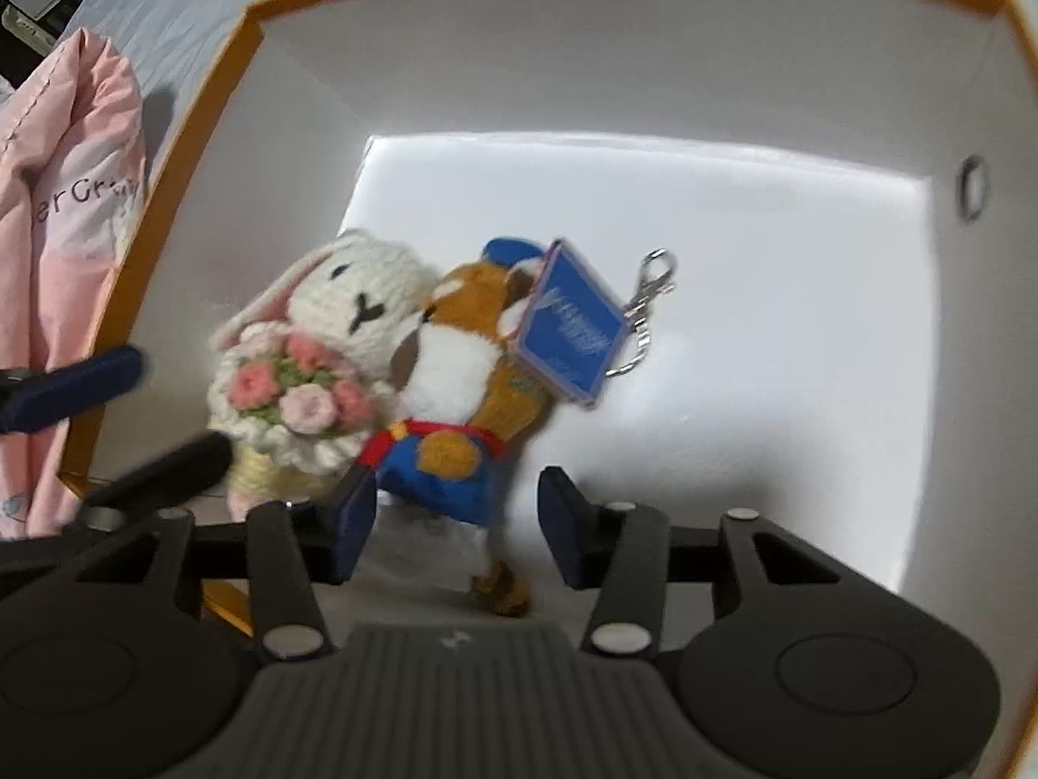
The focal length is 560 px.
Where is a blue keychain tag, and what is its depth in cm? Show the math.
Location: (573, 330)
Edges: (545, 382), (595, 276)
Apparent span = √((595 - 545)² + (382 - 276)²) = 117 px
Physical span ≈ 4.0 cm
Distance = focal length · physical span / apparent span = 560 · 4.0 / 117 = 19.1 cm
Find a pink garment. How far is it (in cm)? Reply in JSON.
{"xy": [51, 185], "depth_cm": 32.9}
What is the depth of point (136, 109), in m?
0.38
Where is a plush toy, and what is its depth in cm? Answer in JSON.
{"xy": [300, 390], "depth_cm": 18.4}
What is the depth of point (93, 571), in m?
0.07
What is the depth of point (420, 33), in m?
0.19
